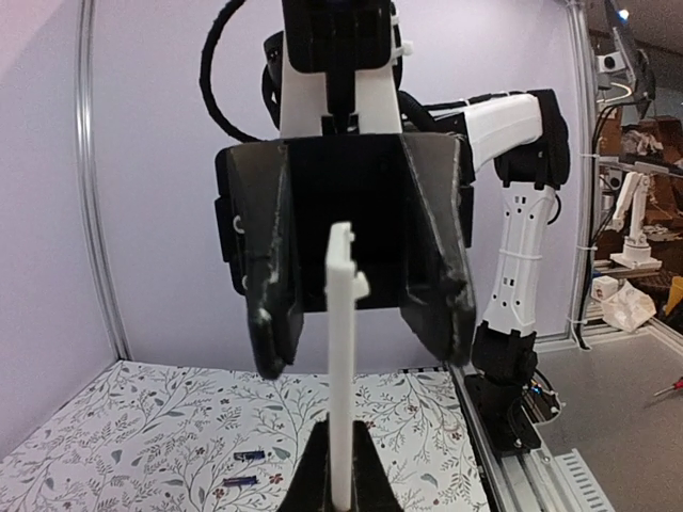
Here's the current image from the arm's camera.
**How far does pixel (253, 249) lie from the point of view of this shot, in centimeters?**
8.3 cm

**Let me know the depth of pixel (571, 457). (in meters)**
0.357 m

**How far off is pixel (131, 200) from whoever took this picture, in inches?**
26.6 in

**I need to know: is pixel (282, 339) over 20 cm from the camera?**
no

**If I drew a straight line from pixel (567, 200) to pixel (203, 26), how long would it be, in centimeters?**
78.6 cm

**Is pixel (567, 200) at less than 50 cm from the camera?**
no

